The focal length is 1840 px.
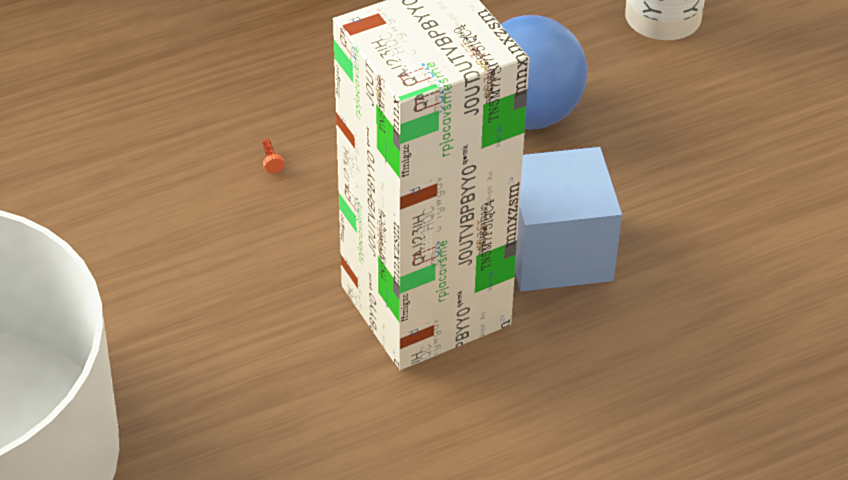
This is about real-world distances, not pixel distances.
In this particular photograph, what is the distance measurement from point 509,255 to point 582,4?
0.937 feet

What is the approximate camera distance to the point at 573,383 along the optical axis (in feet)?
3.16

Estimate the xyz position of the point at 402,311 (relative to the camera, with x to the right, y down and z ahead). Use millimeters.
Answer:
(-11, 36, 935)

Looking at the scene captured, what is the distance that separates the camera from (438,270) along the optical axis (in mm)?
927

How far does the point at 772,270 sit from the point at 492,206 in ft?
0.64

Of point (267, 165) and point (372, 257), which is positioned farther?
point (267, 165)

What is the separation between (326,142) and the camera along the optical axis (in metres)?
1.09

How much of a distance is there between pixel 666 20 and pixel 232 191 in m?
0.29

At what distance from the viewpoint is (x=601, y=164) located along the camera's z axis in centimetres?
100.2

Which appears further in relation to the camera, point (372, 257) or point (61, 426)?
point (372, 257)

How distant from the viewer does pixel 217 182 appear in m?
1.06

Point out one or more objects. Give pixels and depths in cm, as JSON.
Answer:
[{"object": "bolt", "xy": [272, 158], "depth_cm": 106.1}, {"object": "block", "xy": [566, 220], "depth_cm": 97.2}]

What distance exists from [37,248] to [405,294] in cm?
18.5

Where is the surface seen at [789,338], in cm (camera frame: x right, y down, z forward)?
(19.6, 5.3, 98.7)

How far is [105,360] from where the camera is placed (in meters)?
0.88

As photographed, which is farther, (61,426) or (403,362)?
(403,362)

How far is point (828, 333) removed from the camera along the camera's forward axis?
98.9 centimetres

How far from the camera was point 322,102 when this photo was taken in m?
1.11
